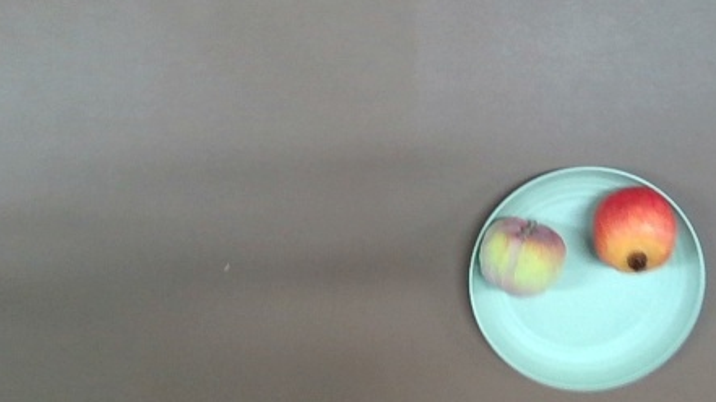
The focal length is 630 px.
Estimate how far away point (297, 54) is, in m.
0.627
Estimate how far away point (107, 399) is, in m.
0.722
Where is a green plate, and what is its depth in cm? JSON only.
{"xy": [606, 326], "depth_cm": 64.1}
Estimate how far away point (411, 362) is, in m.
0.677
